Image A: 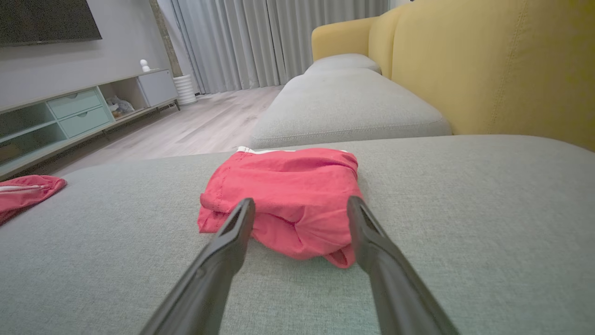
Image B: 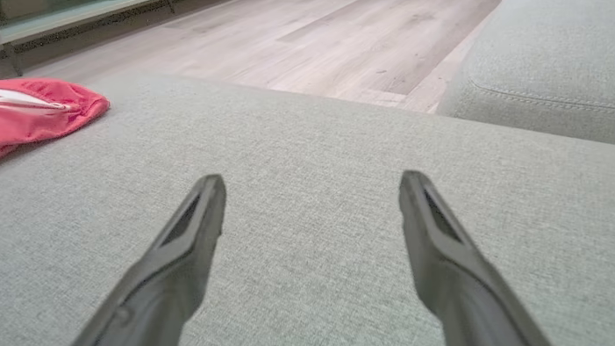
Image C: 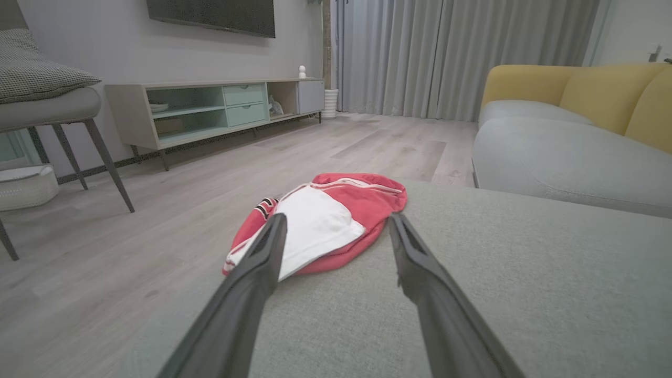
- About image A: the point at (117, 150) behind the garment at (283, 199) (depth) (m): 1.7
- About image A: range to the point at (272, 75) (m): 3.5
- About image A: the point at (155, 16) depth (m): 2.7
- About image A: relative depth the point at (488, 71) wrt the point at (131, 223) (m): 0.2
